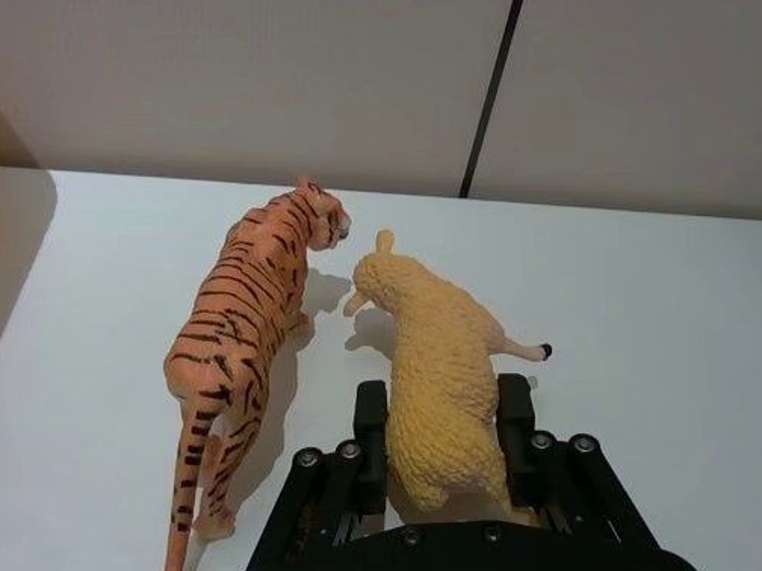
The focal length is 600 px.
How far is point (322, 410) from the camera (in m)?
0.195
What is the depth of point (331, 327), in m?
0.219
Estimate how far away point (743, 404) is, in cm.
24.1
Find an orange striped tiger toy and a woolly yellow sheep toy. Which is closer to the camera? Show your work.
Orange striped tiger toy: at (239, 342), depth ~ 13.9 cm
Woolly yellow sheep toy: at (430, 348), depth ~ 17.1 cm
Compare the depths: 13.9 < 17.1
Answer: orange striped tiger toy
